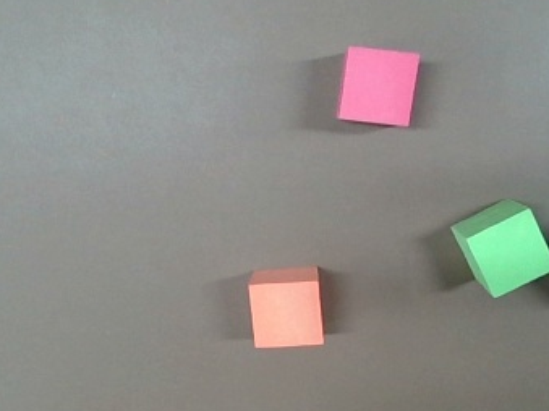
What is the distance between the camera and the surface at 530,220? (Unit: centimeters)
Around 53.8 cm
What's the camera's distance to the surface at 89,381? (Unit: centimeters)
Around 63.3 cm
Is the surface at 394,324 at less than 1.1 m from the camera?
Yes
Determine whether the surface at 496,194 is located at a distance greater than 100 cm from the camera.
No
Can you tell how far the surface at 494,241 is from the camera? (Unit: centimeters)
Around 54.2 cm
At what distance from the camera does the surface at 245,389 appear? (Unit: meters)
Around 0.629 m
